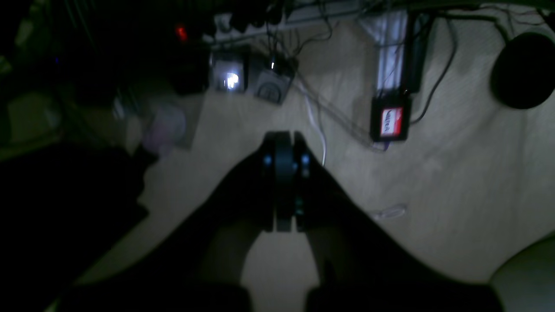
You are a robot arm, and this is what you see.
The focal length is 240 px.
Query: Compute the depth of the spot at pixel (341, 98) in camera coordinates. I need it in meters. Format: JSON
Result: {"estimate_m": 0.288}
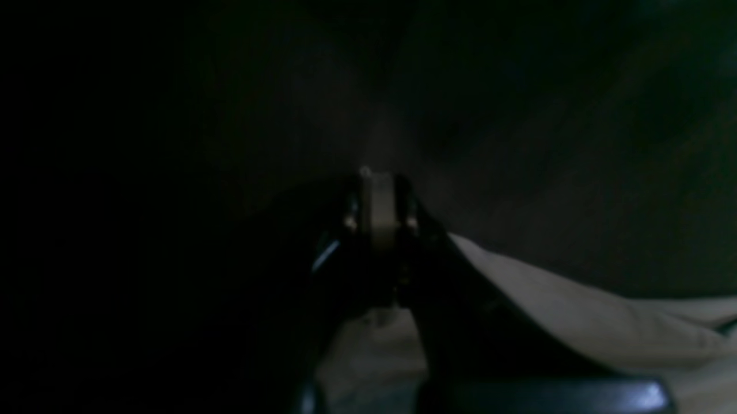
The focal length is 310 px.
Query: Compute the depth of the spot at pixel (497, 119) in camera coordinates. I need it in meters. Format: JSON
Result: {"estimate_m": 0.137}
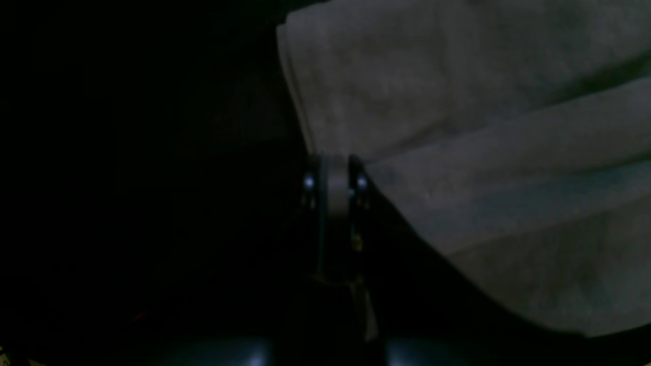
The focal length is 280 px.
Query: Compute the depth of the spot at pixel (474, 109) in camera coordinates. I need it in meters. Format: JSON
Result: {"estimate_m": 0.123}
